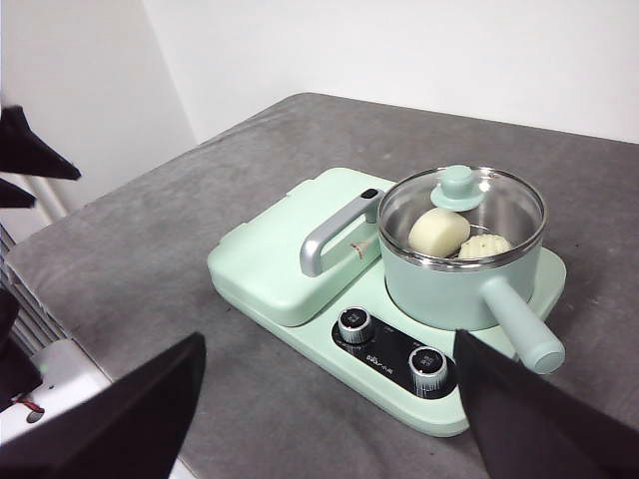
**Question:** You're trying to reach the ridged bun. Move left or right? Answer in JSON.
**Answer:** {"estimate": "right"}

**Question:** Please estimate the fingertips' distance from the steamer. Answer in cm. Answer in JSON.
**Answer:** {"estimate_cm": 28.4}

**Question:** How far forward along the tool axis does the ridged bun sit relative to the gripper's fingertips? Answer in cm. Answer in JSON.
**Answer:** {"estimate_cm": 29.4}

